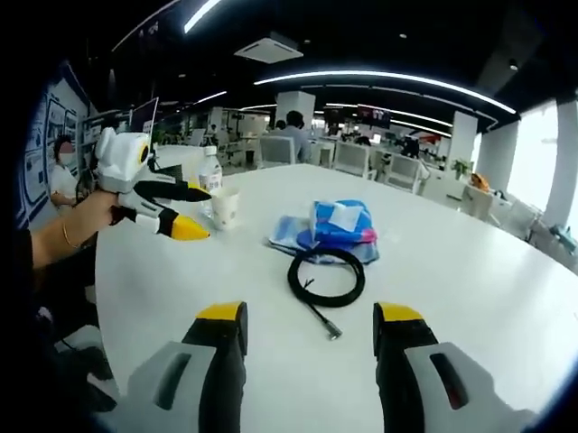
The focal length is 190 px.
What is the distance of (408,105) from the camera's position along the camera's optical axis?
4.002 m

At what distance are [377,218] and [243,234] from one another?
38.2 cm

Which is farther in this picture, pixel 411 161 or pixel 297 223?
pixel 411 161

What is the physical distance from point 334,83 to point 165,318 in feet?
18.711

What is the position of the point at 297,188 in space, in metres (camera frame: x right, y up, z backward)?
(-0.028, 0.124, -0.733)

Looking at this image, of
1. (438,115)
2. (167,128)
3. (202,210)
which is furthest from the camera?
(167,128)

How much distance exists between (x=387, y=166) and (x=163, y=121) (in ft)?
19.888

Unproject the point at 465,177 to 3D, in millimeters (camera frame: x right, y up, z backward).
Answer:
(2653, 708, -2262)

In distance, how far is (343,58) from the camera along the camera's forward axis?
2.960 metres

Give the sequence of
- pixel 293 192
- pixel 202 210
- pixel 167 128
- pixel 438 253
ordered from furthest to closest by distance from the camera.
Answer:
pixel 167 128 → pixel 293 192 → pixel 202 210 → pixel 438 253

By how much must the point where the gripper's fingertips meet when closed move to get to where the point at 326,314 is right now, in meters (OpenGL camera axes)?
(0.019, -0.075, -0.113)

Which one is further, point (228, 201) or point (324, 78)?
point (324, 78)

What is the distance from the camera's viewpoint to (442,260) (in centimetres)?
36.7

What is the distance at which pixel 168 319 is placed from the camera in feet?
0.608

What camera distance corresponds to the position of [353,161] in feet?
8.168

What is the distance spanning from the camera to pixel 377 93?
13.948ft

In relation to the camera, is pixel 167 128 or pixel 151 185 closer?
pixel 151 185

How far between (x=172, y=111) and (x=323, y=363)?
660.3 cm

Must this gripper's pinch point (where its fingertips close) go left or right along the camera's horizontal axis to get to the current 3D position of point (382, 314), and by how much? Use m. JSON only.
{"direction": "right", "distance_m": 0.030}

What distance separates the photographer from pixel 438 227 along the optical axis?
1.752 feet

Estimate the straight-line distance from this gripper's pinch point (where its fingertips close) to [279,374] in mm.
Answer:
123

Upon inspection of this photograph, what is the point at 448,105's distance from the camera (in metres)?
3.415

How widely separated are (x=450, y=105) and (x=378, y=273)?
19.234 feet

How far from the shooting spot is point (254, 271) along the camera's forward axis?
30.5 cm

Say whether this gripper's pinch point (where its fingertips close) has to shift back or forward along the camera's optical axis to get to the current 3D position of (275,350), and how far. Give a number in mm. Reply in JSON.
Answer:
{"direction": "forward", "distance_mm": 57}

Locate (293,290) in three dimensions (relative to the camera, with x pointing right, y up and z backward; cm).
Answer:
(-1.6, -10.5, -27.0)

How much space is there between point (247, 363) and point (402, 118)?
5.862 m
